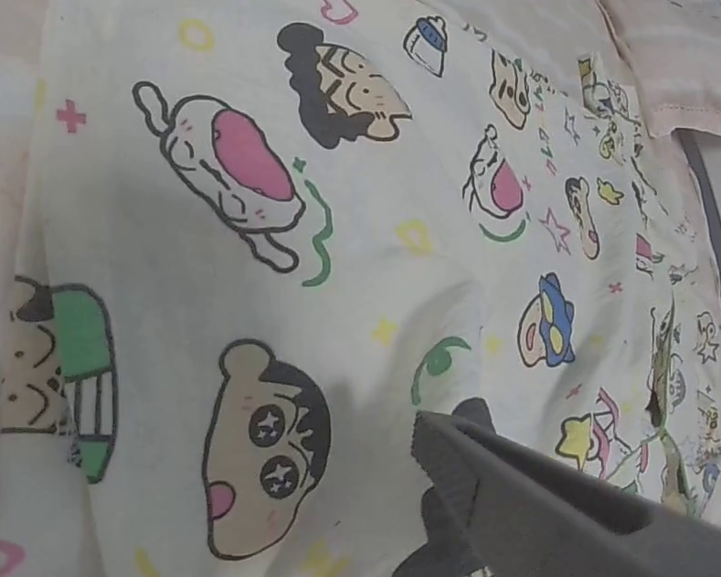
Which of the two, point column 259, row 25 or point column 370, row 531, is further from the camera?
Point column 259, row 25
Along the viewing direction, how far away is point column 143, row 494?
About 0.082 meters
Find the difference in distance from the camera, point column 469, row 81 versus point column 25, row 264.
About 0.145 meters
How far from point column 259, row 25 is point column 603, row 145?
About 0.303 meters
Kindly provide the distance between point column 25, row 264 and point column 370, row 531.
About 0.092 meters
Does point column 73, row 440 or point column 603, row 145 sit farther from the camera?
Point column 603, row 145
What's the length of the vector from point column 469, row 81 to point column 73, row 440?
About 0.218 meters
